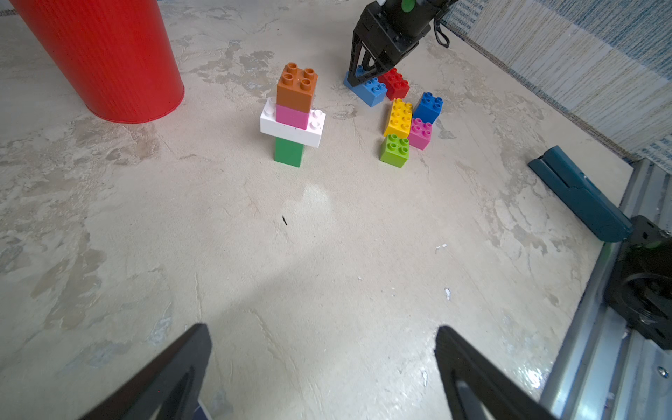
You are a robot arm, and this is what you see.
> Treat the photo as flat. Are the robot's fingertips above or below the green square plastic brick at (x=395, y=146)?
below
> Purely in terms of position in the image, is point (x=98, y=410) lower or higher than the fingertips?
lower
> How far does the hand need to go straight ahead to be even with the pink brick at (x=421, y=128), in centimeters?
29.1
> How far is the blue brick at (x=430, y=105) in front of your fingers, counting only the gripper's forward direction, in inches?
12.2
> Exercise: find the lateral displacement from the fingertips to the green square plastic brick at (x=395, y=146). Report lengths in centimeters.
9.1 right
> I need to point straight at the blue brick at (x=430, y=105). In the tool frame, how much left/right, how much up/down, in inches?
6.1 right, then 2.1 up
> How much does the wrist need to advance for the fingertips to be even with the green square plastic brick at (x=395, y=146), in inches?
9.7
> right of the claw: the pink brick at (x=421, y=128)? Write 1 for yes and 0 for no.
1
